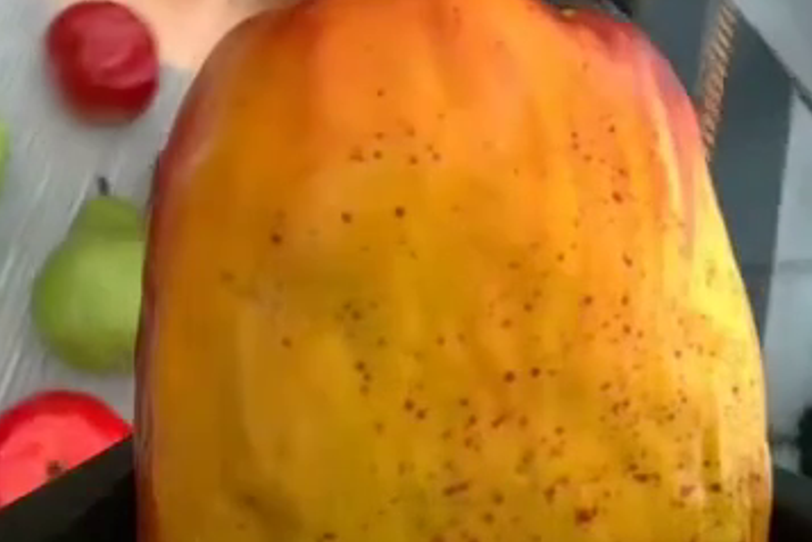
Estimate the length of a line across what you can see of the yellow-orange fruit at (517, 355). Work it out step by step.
Physical size ~ 6.3 cm
Endpoints: (139, 355), (758, 355)
Size in pixels = 758 - 139 = 619 px
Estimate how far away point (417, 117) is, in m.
0.068
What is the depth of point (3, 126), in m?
0.360
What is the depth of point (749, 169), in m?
2.489
